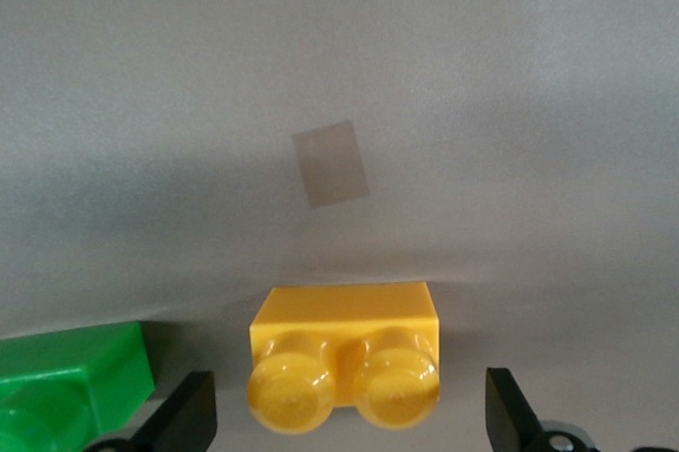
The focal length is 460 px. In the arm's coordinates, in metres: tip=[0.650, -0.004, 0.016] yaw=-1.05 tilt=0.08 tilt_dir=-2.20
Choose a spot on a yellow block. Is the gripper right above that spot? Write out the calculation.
Yellow block: pixel (345, 356)
Going straight down, the gripper lands at: (352, 378)
Error right in the picture ≈ -0.002 m
Error up in the picture ≈ 0.015 m
Picture right, in the arm's axes = (cos(yaw), sin(yaw)) = (cos(-1.05), sin(-1.05)) = (0.498, -0.867)
Picture up, in the arm's axes = (-sin(yaw), cos(yaw)) = (0.867, 0.498)
Move = error right · picture right + error up · picture up = -0.002 · (0.498, -0.867) + 0.015 · (0.867, 0.498) = (0.012, 0.009) m
Target = tip + move = (0.650, -0.004) + (0.012, 0.009) = (0.662, 0.005) m
Distance to move = √(0.012² + 0.009²) = 0.015 m
Lined up (within 0.02 m)? 0.015 < 0.02, so yes
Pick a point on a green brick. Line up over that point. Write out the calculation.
Green brick: pixel (65, 401)
Going straight down, the gripper lands at: (352, 378)
Error right in the picture ≈ -0.089 m
Error up in the picture ≈ 0.006 m (measured parallel to the ground, though from here the point appears below the landing spot)
Picture right, in the arm's axes = (cos(yaw), sin(yaw)) = (cos(-1.05), sin(-1.05)) = (0.498, -0.867)
Picture up, in the arm's axes = (-sin(yaw), cos(yaw)) = (0.867, 0.498)
Move = error right · picture right + error up · picture up = -0.089 · (0.498, -0.867) + 0.006 · (0.867, 0.498) = (-0.039, 0.080) m
Target = tip + move = (0.650, -0.004) + (-0.039, 0.080) = (0.611, 0.076) m
Distance to move = √((-0.039)² + 0.080²) = 0.089 m
Lined up already (within 0.02 m)? 0.089 ≥ 0.02, so no
